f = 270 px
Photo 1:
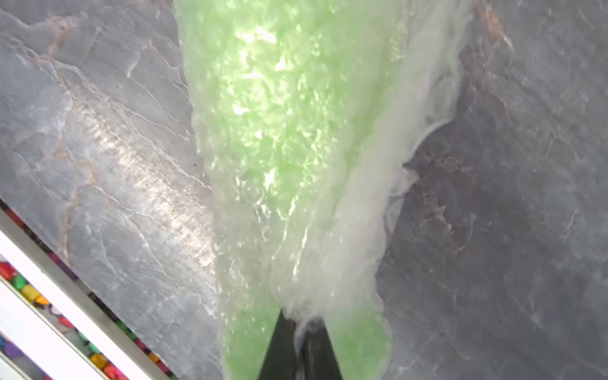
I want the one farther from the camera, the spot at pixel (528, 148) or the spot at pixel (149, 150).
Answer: The spot at pixel (528, 148).
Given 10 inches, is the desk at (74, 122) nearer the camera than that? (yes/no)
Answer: Yes.
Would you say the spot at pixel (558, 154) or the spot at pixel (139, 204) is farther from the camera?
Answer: The spot at pixel (558, 154).
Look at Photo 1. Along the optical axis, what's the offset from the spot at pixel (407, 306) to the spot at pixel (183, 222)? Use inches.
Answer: Approx. -1.5 inches.
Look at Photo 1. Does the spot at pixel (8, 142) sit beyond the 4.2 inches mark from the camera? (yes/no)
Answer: Yes.
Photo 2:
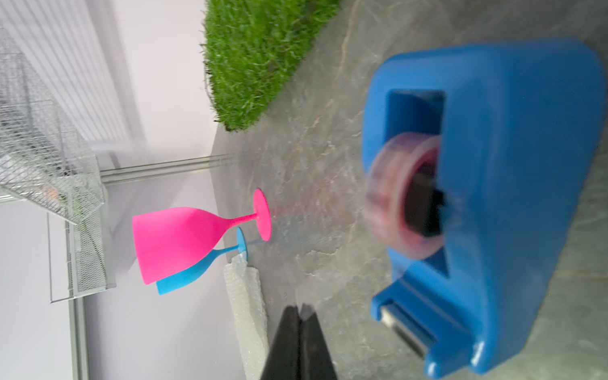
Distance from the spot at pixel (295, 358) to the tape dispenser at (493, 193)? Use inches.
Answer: Approx. 2.6 inches.
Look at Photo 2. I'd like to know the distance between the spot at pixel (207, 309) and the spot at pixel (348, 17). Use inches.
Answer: Approx. 33.0 inches.
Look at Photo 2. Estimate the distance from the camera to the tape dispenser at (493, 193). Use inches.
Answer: Approx. 3.0 inches.
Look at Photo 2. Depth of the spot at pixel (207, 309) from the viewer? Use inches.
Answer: Approx. 32.2 inches.
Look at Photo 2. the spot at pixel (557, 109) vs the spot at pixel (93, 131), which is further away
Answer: The spot at pixel (93, 131).
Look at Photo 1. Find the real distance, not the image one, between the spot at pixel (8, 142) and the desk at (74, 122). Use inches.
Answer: Approx. 1.4 inches.
